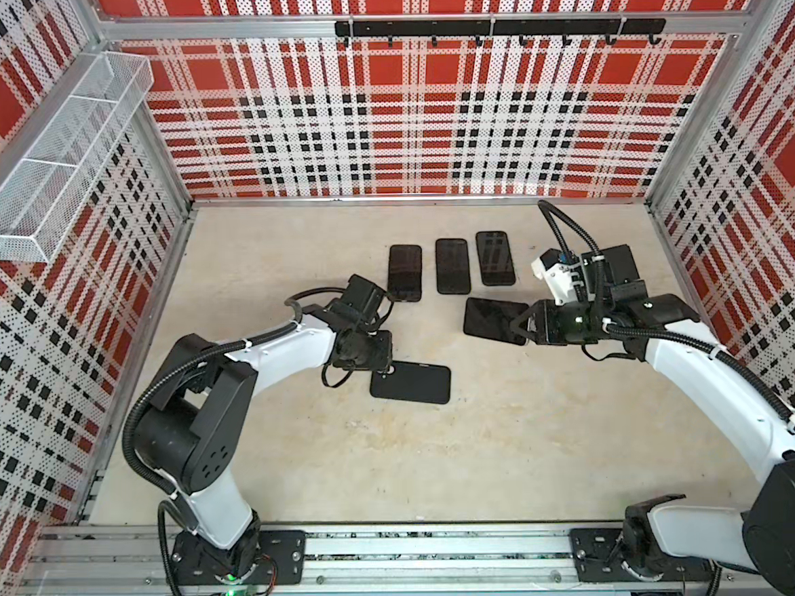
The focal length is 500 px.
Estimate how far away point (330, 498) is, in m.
0.80
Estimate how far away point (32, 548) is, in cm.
75.8
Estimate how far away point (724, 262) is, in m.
1.02
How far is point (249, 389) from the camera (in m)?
0.49
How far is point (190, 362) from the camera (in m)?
0.49
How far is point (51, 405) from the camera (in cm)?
80.2
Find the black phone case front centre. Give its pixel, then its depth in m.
(453, 271), 1.103 m
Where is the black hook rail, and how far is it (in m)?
(344, 30), 0.895 m
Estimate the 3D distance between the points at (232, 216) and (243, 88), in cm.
31.7
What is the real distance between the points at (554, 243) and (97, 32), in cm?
88.5
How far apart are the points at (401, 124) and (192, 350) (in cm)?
76.3
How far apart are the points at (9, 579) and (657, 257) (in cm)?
130.4
